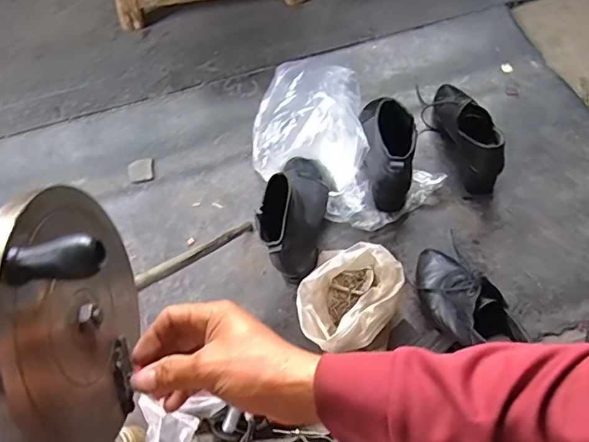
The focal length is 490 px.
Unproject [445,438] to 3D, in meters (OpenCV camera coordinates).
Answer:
(0.087, 0.125, 0.284)

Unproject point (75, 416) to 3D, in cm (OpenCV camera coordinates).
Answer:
(-13.0, 11.6, 29.2)

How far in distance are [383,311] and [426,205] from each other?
217 millimetres

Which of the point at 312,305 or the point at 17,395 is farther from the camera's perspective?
the point at 312,305

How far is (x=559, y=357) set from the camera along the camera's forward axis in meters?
0.28

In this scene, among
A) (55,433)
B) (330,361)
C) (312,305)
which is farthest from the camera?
(312,305)

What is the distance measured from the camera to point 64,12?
0.99 m

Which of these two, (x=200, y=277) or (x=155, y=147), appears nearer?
(x=200, y=277)

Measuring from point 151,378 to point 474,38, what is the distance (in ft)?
2.73

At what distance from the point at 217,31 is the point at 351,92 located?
1.005 feet

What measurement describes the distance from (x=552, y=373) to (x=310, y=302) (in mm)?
421

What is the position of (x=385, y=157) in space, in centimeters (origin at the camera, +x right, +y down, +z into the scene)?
(13.0, -9.0, 70.4)

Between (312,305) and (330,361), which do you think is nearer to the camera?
(330,361)

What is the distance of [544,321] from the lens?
70.9 cm

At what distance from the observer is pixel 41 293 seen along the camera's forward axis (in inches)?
10.46

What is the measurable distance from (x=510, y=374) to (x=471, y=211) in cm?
54.6

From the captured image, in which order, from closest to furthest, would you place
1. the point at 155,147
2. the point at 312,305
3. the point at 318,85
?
the point at 312,305 → the point at 318,85 → the point at 155,147

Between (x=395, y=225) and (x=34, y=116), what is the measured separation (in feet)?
2.22

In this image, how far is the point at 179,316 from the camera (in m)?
0.37

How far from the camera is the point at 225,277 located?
767mm

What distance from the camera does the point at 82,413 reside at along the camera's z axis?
0.985 ft

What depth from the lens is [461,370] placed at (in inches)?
11.53

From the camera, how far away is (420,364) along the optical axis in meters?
0.30
